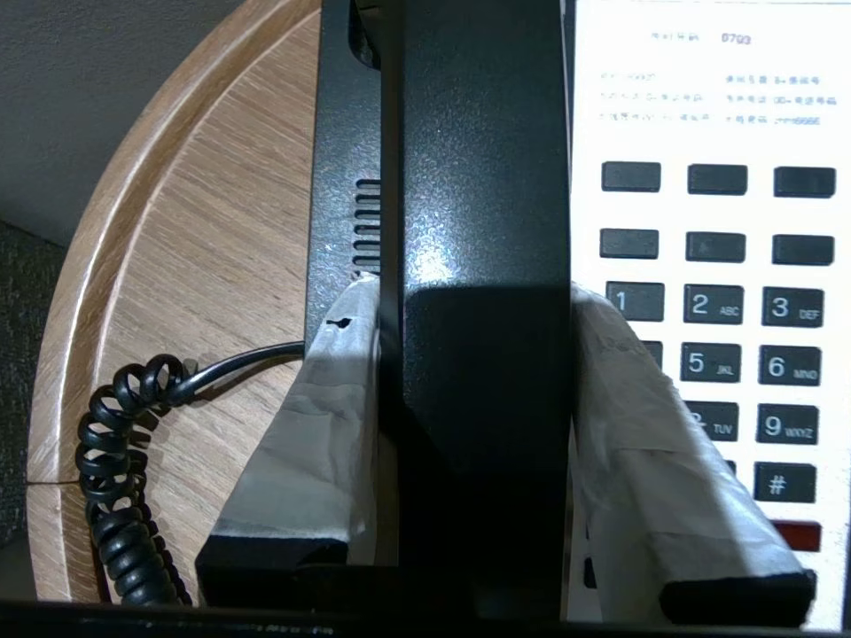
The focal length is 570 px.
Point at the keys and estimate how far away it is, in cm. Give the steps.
Location: (713, 305)
Edges: (685, 303), (742, 305)
Span in the image = √((742 − 685)² + (305 − 303)²) = 57 px
Physical span ≈ 1.5 cm
Depth = focal length × physical span / span in the image = 570 × 1.5 / 57 = 15.0 cm
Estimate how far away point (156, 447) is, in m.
0.194
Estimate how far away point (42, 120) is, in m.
0.390
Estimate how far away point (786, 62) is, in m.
0.148
